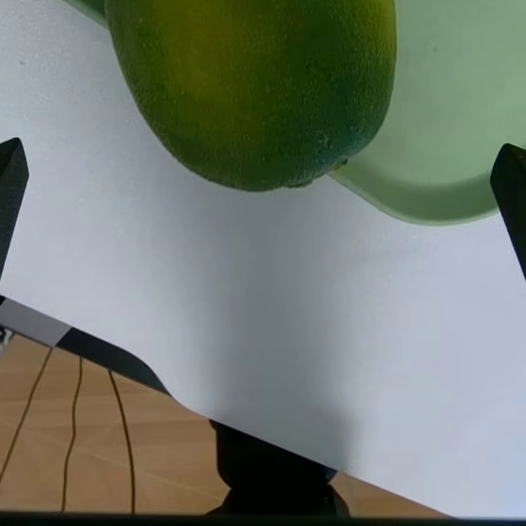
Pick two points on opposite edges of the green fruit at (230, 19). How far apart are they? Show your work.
Physical size ≈ 6.0 cm
Opposite edges: (107, 19), (394, 19)
Size in the image = 394 - 107 = 287 px
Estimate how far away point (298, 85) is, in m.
0.12
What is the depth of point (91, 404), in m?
1.53
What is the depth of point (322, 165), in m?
0.14
